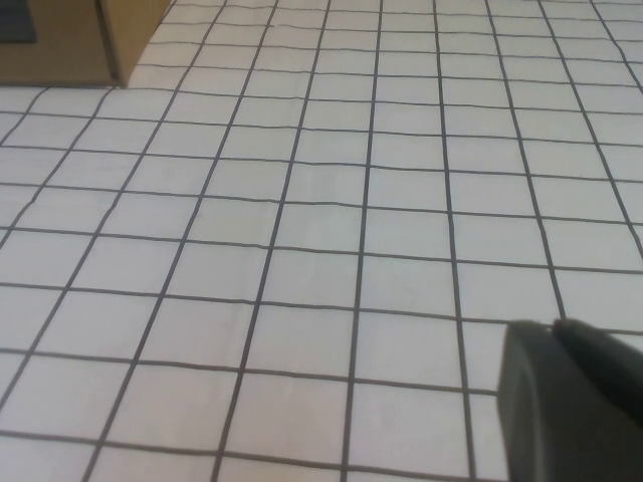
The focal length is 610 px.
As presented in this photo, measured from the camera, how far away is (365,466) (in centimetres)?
22.9

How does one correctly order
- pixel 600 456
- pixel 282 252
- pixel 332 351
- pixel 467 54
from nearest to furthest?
pixel 600 456, pixel 332 351, pixel 282 252, pixel 467 54

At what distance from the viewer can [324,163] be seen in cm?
37.4

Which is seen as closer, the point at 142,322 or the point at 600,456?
the point at 600,456

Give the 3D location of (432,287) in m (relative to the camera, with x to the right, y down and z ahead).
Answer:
(0.058, 0.019, 0.296)

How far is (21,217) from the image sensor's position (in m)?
0.34

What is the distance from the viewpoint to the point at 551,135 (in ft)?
1.29

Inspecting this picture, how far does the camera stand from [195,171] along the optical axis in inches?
14.55

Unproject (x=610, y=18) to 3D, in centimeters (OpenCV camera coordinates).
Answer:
(25.4, -19.7, 52.2)

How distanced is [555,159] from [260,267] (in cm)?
19.7

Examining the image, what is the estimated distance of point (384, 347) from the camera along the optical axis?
10.59 inches

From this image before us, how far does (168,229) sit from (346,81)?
0.19 m

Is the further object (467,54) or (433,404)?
(467,54)

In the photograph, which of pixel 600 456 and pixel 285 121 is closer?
pixel 600 456

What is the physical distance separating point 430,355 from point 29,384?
171 mm

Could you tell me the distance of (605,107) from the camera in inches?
16.37

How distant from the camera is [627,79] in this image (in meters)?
0.44

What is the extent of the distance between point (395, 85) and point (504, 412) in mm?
364

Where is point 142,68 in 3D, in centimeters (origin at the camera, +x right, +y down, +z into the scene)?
(-13.1, -13.7, 46.8)

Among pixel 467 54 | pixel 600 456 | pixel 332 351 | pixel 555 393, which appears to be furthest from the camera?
pixel 467 54

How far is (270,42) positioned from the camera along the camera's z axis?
498mm

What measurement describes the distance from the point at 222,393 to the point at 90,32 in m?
0.29

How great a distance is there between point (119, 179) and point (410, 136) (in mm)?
184
